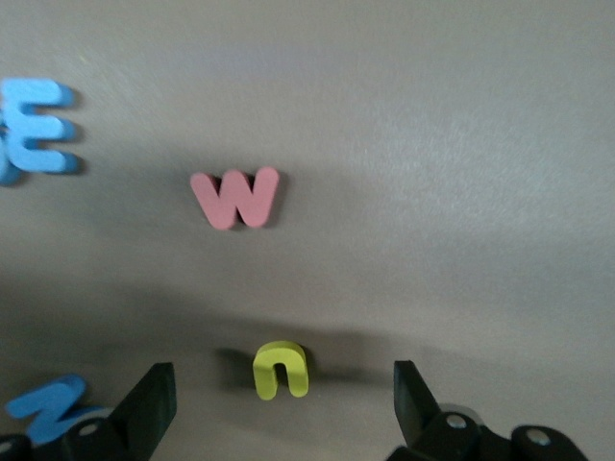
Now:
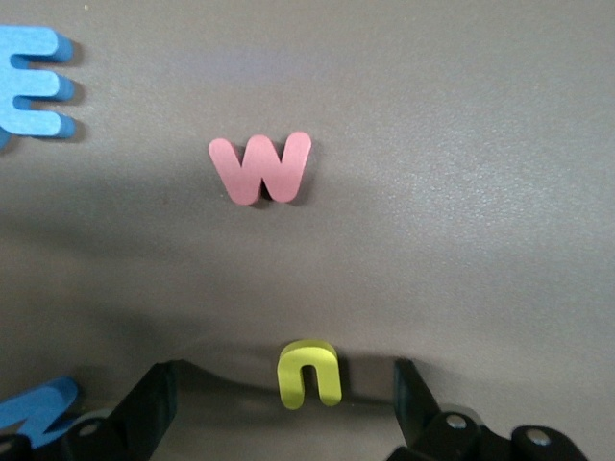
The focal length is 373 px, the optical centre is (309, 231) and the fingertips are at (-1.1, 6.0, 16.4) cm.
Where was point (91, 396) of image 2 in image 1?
[98, 389]
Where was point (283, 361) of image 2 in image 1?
[258, 360]
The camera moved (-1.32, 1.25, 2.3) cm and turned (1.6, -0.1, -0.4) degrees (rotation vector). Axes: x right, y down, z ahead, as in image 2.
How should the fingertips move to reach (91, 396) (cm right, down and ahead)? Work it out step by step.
In image 1: (98, 389)
Lens distortion: small
Without the rotation = (98, 389) rotated by (-1.6, 0.1, 0.4) degrees = (95, 400)
Parallax in x = 95 - 91 = 4 px, too small to triangulate
Estimated depth ≈ 14.9 cm
Right of the camera = (x - centre x) · depth / focal length = (91 - 309) · 14.9 / 373 = -8.7 cm
Down from the camera = (y - centre y) · depth / focal length = (396 - 231) · 14.9 / 373 = 6.6 cm
From the fingertips = (right, down, depth) - fingertips = (-8.7, 6.6, 14.9) - (-1.1, 6.0, 16.4) = (-7.6, 0.6, -1.5) cm
Between the fingers? no
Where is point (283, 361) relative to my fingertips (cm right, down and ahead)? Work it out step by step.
In image 1: (258, 360)
Lens distortion: small
Without the rotation = (258, 360) rotated by (-1.6, 0.1, 0.4) degrees = (257, 371)
Parallax in x = 257 - 283 = -26 px
Pixels from centre = 257 - 309 = -52 px
Depth = (focal length · move right - pixels from centre · move ahead) / parallax = (373 · (-1.32) - (-52) · 2.3) / (-26) = (-492.36 - (-119.6)) / (-26) = -372.76 / (-26) = 14.3 cm
Right of the camera = (x - centre x) · depth / focal length = (283 - 309) · 14.3 / 373 = -1.0 cm
Down from the camera = (y - centre y) · depth / focal length = (361 - 231) · 14.3 / 373 = 5.0 cm
From the fingertips = (right, down, depth) - fingertips = (-1.0, 5.0, 14.3) - (-1.1, 6.0, 16.4) = (0.1, -1.0, -2.1) cm
Between the fingers? maybe
